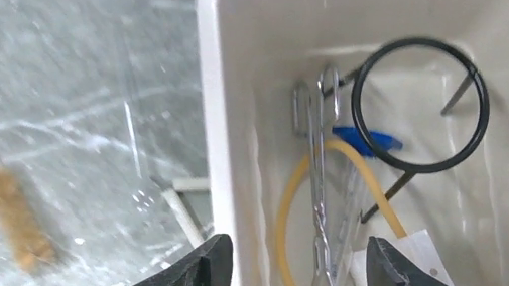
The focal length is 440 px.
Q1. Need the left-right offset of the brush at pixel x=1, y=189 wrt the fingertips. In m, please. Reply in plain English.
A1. I need to move sideways to line up with the brush at pixel x=1, y=189, and the move is 0.248 meters to the left.

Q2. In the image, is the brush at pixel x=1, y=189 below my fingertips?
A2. No.

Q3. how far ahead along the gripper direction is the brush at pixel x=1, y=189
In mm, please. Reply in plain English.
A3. The approach depth from the fingertips to the brush at pixel x=1, y=189 is about 141 millimeters.

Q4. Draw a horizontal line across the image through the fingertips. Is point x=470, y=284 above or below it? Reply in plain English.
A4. In the image, point x=470, y=284 is below the fingertips.

